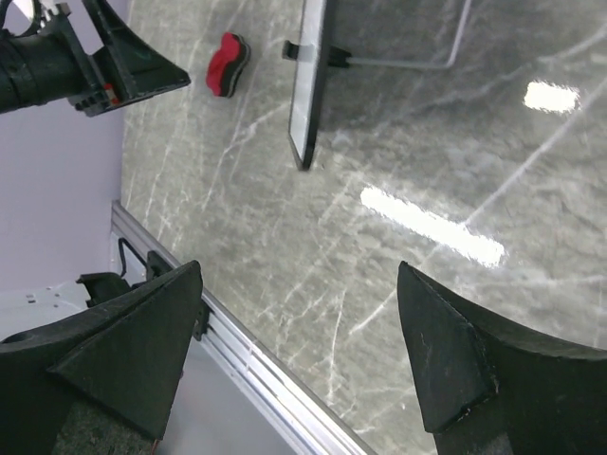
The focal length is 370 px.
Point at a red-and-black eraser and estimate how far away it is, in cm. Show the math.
Position in the image: (227, 63)
Opposite edges: (213, 95), (240, 36)
Span in pixels = √((240 − 213)² + (95 − 36)²) = 65 px
True span ≈ 7.5 cm
Depth = focal length × true span ÷ span in pixels = 370 × 7.5 ÷ 65 = 42.7 cm
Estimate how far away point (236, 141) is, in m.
0.475
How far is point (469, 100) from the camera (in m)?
0.276
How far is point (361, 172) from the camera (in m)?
0.349
